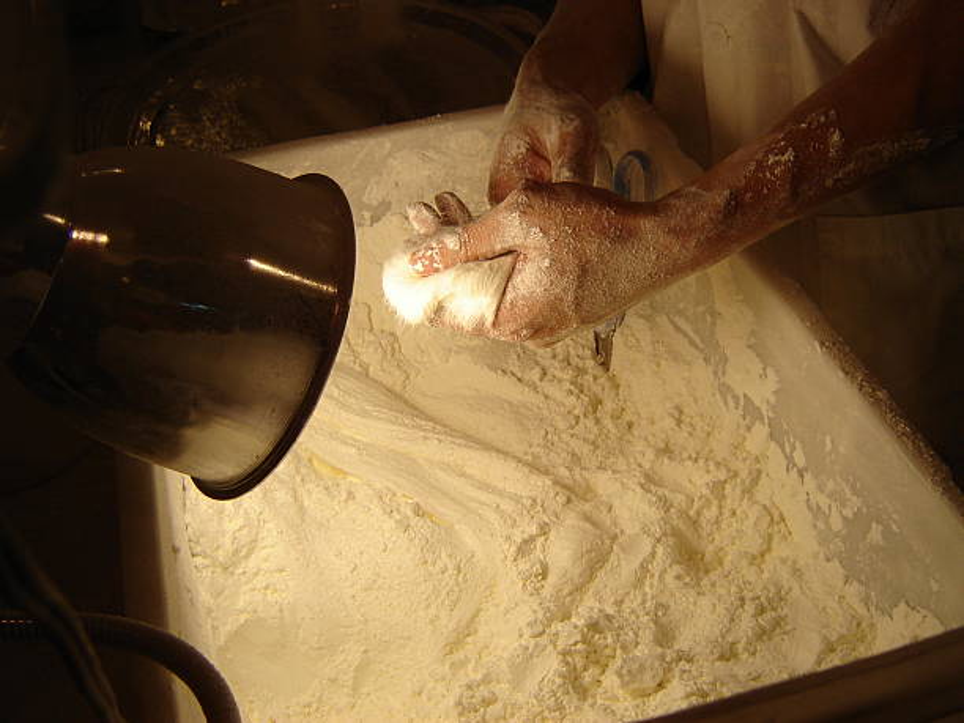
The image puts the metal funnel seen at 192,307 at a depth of 71.6 cm.
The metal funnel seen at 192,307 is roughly 20.0 cm across.
